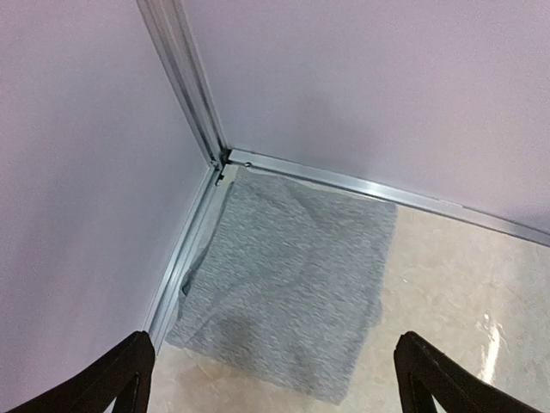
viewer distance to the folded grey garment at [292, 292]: 32.9 cm
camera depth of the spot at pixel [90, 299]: 24.9 cm
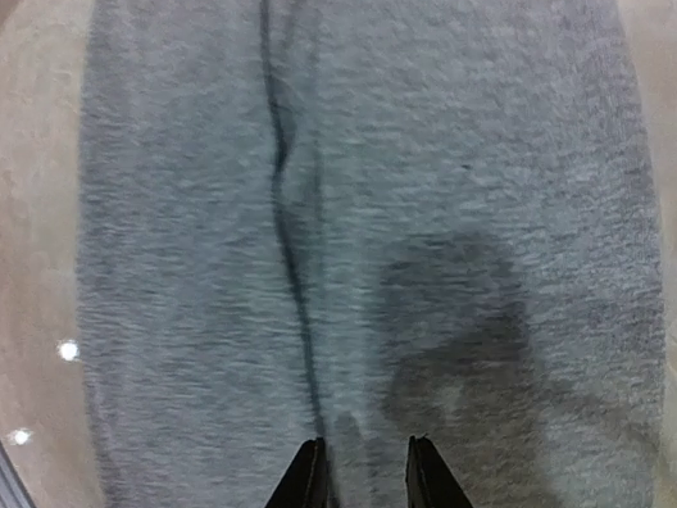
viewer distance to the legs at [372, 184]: 12.6 cm
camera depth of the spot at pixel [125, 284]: 16.1 cm
